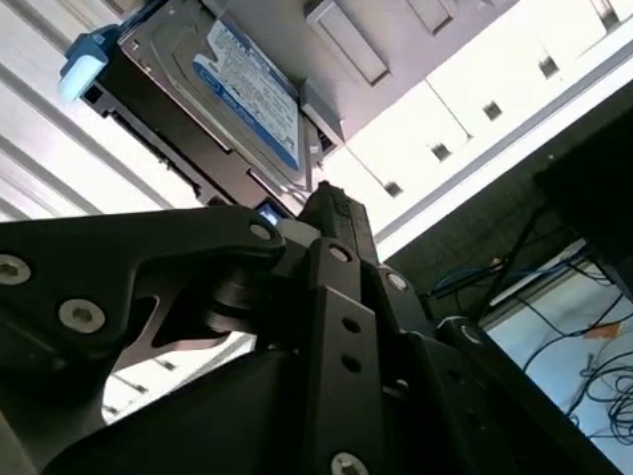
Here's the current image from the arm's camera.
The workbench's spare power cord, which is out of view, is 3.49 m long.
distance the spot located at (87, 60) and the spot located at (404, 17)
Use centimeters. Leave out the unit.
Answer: 19.9
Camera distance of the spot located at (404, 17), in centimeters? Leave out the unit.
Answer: 29.4
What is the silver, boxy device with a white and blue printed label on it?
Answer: A hard disk drive
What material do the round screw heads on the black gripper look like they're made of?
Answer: Metal
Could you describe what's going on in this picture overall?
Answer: A black robotic gripper reaches in close to a piece of computer hardware with a printed label. Pale slotted and ribbed surfaces surround it, and loose dark cables lie on a light surface off to the right.
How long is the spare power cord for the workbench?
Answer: The spare power cord is 3.49 m long.
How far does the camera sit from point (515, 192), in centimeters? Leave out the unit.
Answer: 127.5
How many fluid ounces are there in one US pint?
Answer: 16 fluid ounces
